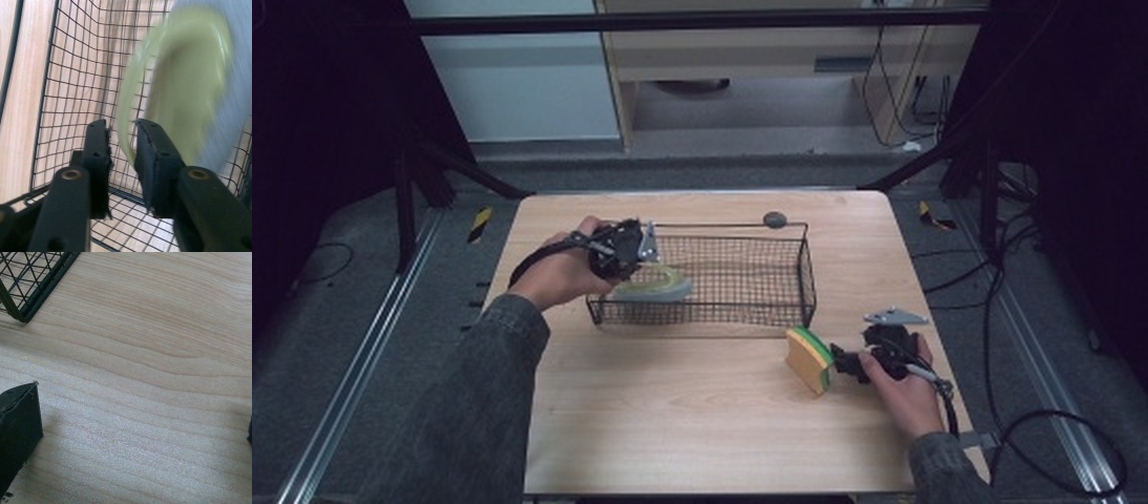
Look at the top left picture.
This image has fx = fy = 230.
how far away is pixel (171,27) from the camera in this shot
12.8 centimeters
What is the Euclidean distance between pixel (171,27) and pixel (20,112)?
23.5 centimeters
Now determine: pixel (243,145) or pixel (74,116), which is farther from the camera?
pixel (74,116)
